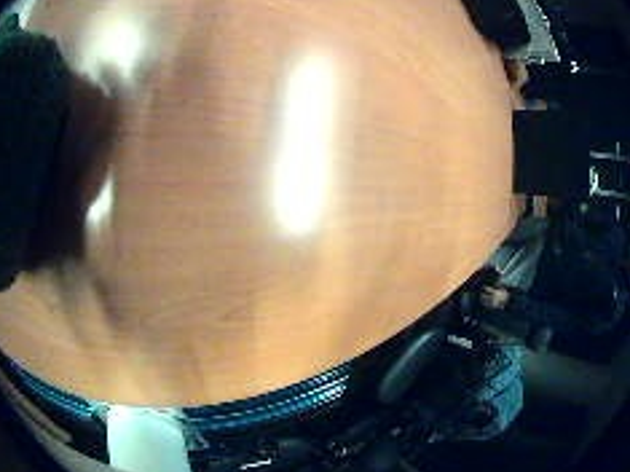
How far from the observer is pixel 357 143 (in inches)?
5.23

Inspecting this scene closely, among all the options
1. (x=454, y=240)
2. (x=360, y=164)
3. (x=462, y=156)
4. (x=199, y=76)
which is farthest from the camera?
(x=454, y=240)

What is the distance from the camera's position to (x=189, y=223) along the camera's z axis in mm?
96

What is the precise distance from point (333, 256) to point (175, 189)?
0.11 metres

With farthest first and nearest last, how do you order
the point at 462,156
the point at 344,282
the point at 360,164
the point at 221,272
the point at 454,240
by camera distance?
the point at 454,240
the point at 462,156
the point at 344,282
the point at 360,164
the point at 221,272

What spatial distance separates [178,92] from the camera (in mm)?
73

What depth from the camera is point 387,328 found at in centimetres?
22.0

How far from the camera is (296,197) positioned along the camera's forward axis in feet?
0.40

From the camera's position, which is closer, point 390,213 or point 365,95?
point 365,95

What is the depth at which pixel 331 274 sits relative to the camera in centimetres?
15.3

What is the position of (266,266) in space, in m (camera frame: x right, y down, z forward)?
(-0.030, 0.020, 0.126)

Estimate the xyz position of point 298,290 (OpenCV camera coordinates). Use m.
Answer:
(-0.011, 0.039, 0.143)

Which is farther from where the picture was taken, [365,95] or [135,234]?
[365,95]

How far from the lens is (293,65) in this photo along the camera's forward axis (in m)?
0.10

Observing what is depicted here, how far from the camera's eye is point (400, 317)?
22.9cm

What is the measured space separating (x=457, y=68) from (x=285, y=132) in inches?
11.48

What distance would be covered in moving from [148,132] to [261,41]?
0.272 feet

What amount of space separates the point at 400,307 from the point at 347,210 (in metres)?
0.15

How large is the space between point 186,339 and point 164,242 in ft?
0.22

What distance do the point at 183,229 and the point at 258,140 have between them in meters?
0.06

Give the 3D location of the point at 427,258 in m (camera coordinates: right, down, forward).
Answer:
(0.134, 0.031, 0.223)

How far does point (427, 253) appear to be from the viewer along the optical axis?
0.723ft

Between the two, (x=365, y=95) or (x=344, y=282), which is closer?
(x=365, y=95)
